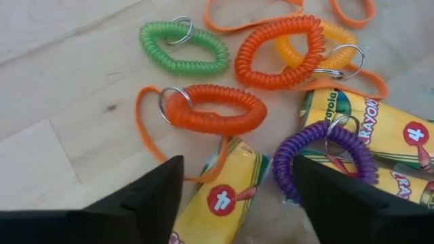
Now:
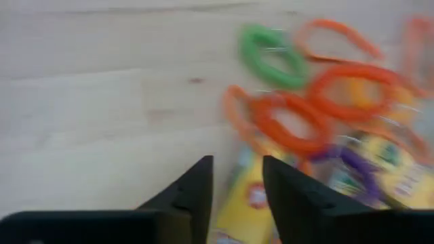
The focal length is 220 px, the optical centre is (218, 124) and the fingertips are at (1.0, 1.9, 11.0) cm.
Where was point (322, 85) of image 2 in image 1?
[246, 57]
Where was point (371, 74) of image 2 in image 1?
[294, 27]
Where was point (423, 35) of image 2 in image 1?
out of view
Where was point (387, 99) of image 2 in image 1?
[319, 47]
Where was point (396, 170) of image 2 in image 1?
[349, 119]
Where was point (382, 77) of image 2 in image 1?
[306, 25]
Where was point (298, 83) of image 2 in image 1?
[220, 65]
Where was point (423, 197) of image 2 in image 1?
[386, 136]
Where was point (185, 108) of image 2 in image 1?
[109, 141]
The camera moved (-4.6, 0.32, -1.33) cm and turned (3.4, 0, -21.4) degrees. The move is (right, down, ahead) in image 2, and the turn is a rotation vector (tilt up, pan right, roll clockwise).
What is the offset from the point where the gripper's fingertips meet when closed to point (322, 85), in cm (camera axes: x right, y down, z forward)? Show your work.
Match in image 1: (246, 57)
Lens distortion: small
With the camera's turn undone = (246, 57) rotated by (-3.4, 0, 21.4) degrees = (265, 85)
Shift in x = 265 - 322 = -57 px
Pixels from centre = 265 - 218 = 47 px
Depth = (focal length * move right - pixels from centre * move ahead) / shift = (220 * (-4.6) - 47 * (-1.33)) / (-57) = (-1012 - (-62.51)) / (-57) = -949.49 / (-57) = 16.7 cm
Right of the camera = (x - centre x) * depth / focal length = (322 - 218) * 16.7 / 220 = 7.9 cm
Down from the camera = (y - centre y) * depth / focal length = (85 - 124) * 16.7 / 220 = -3.0 cm
From the fingertips = (right, down, depth) - fingertips = (7.9, -3.0, 16.7) - (1.0, 1.9, 11.0) = (6.9, -4.9, 5.7) cm
Between the fingers? no
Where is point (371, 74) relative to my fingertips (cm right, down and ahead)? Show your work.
Match in image 1: (294, 27)
Lens distortion: small
With the camera's turn undone = (294, 27) rotated by (-3.4, 0, 21.4) degrees = (320, 75)
Shift in x = 320 - 371 = -51 px
Pixels from centre = 320 - 218 = 102 px
Depth = (focal length * move right - pixels from centre * move ahead) / shift = (220 * (-4.6) - 102 * (-1.33)) / (-51) = (-1012 - (-135.66)) / (-51) = -876.34 / (-51) = 17.2 cm
Right of the camera = (x - centre x) * depth / focal length = (371 - 218) * 17.2 / 220 = 12.0 cm
Down from the camera = (y - centre y) * depth / focal length = (74 - 124) * 17.2 / 220 = -3.9 cm
From the fingertips = (right, down, depth) - fingertips = (12.0, -3.9, 17.2) - (1.0, 1.9, 11.0) = (11.0, -5.8, 6.2) cm
Between the fingers? no
